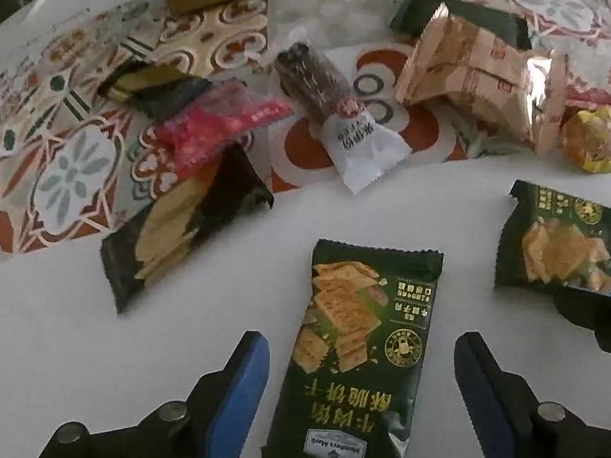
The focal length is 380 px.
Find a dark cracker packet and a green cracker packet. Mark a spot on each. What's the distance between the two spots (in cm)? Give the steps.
Dark cracker packet: at (227, 187), depth ≈ 15.7 cm
Green cracker packet: at (343, 417), depth ≈ 11.8 cm
Difference in the image plane ≈ 9.8 cm
Depth difference = 15.7 - 11.8 = 3.9 cm
Distance = sqrt(difference in the image plane^2 + depth difference^2) = sqrt(9.8^2 + 3.9^2) = 10.5 cm
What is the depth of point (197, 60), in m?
0.214
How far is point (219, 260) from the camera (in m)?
0.155
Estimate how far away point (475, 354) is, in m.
0.099
